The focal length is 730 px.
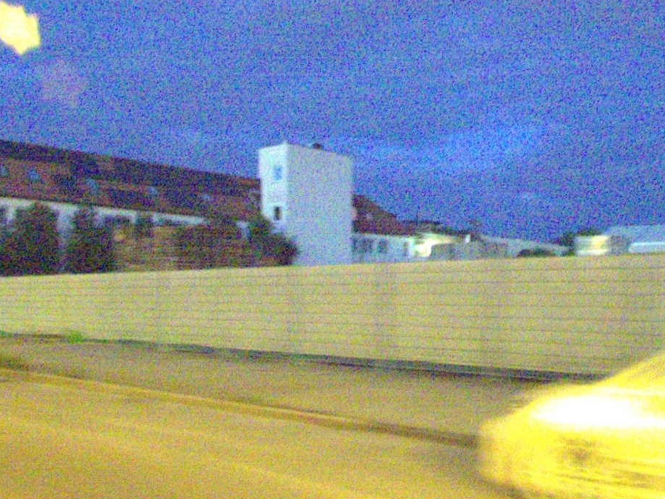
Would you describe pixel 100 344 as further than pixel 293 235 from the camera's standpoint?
No

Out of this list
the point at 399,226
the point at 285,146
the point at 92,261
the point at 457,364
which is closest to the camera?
the point at 457,364

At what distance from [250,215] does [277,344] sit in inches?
1865

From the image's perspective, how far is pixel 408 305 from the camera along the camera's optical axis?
1395cm

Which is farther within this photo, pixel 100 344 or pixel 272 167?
pixel 272 167

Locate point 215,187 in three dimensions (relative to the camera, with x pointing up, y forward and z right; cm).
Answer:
(514, 6310, -1003)

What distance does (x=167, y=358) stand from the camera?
59.3 ft

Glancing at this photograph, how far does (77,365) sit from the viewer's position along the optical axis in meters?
16.5

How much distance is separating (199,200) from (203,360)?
4446cm

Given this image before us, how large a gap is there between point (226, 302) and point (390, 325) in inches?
197

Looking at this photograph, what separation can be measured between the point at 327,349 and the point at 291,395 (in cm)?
426

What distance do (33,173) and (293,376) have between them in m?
42.8

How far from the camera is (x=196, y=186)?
61778 mm

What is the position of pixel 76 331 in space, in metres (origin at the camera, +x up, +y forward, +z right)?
(-2.45, 22.35, -7.76)

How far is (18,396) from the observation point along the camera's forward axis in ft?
41.1

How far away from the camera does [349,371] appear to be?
15274 millimetres

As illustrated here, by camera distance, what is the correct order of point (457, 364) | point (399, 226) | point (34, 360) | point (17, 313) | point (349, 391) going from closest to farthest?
point (349, 391), point (457, 364), point (34, 360), point (17, 313), point (399, 226)

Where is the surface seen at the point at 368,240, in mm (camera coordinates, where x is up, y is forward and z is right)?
(849, 73166, 3633)

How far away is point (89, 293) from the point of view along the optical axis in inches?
863

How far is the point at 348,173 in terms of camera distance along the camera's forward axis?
6710cm

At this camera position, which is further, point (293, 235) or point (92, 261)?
point (293, 235)

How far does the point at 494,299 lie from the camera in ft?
41.6

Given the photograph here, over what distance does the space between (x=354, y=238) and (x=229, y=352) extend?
53.1 meters
